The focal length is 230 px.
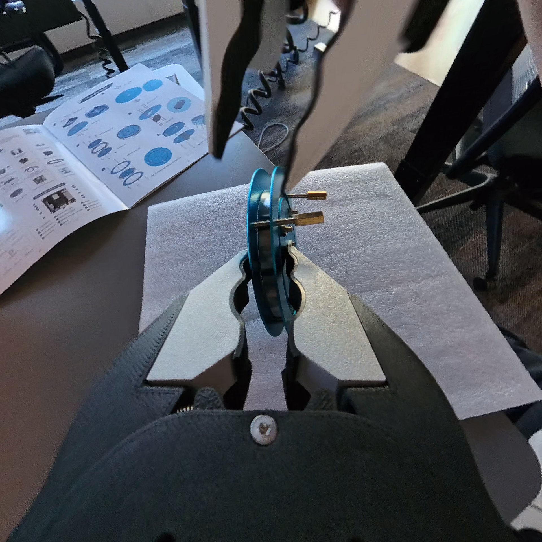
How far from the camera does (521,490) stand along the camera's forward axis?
5.90 inches

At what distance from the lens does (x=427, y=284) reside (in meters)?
0.214

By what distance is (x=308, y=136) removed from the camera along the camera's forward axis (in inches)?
3.69

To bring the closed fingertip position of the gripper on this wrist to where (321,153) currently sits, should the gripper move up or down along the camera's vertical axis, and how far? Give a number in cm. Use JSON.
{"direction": "up", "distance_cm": 3.7}

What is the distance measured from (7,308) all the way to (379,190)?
43.3cm

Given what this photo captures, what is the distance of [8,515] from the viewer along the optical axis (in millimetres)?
166

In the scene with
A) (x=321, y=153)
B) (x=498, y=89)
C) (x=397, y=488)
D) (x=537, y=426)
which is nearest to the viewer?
(x=397, y=488)

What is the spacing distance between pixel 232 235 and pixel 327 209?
114 mm

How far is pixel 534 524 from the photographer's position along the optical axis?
0.486 feet

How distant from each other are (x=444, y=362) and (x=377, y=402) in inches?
6.84

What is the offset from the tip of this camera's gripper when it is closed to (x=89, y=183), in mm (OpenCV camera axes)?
(-247, -105, 157)

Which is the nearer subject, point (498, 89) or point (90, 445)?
point (90, 445)

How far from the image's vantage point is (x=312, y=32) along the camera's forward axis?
199.1cm

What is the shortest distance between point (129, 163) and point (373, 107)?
1.698 m

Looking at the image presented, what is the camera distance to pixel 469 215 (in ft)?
3.505

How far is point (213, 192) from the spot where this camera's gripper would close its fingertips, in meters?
0.177

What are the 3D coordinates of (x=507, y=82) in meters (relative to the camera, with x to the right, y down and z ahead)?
(0.669, -0.532, 0.641)

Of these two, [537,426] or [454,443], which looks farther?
[537,426]

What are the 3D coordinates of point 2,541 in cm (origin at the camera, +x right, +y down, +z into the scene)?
(-18.9, 19.1, 16.0)

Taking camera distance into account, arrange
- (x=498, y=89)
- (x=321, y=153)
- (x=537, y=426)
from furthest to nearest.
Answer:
(x=498, y=89) > (x=537, y=426) > (x=321, y=153)

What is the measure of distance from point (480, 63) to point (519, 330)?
0.925 m

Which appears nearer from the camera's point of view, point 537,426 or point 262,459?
point 262,459

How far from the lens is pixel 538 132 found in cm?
63.2

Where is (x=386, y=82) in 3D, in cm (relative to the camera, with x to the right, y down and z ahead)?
(80.3, -131.1, 158.4)

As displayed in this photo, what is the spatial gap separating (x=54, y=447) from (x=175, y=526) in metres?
0.236

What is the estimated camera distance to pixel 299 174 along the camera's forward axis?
106 millimetres

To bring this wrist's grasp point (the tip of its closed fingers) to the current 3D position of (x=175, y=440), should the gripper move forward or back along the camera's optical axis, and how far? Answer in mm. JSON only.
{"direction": "back", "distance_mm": 104}
